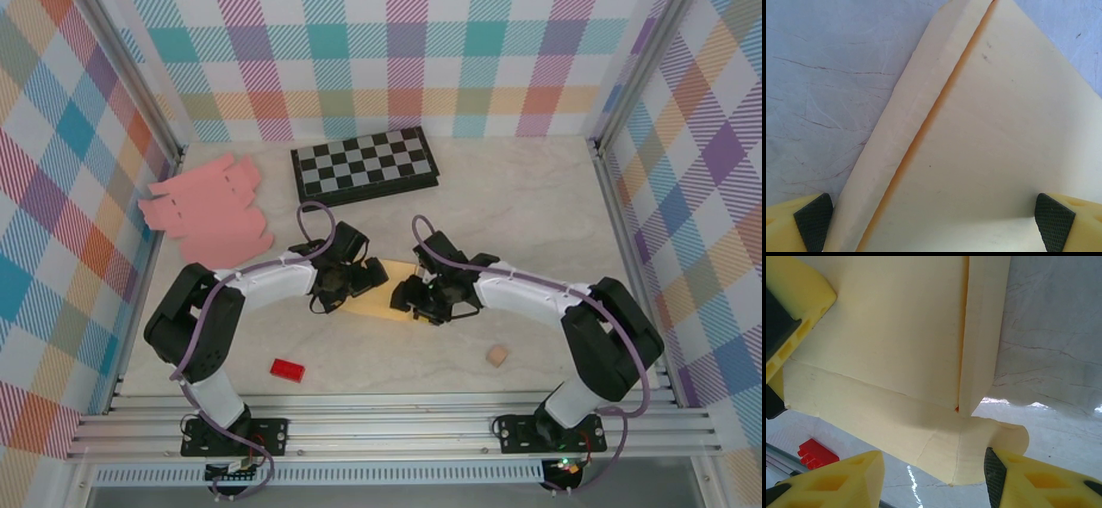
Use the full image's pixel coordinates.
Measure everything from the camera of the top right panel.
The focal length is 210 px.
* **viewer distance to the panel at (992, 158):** 77 millimetres
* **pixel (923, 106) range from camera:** 62 millimetres
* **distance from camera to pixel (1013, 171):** 82 millimetres
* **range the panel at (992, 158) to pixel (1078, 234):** 36 millimetres
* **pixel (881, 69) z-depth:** 89 millimetres
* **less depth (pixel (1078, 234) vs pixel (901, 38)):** pixel (1078, 234)
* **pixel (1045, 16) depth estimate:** 114 millimetres
